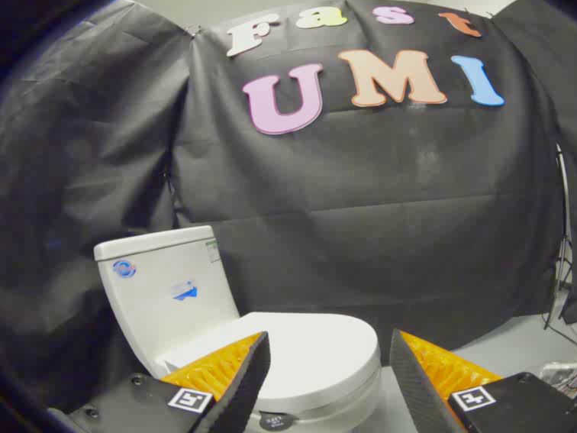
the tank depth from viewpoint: 0.552 m
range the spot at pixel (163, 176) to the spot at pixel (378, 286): 0.973 m
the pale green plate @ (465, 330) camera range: no pale green plate in view
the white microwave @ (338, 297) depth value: not in view
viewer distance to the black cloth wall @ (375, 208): 0.794 m
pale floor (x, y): (505, 350)
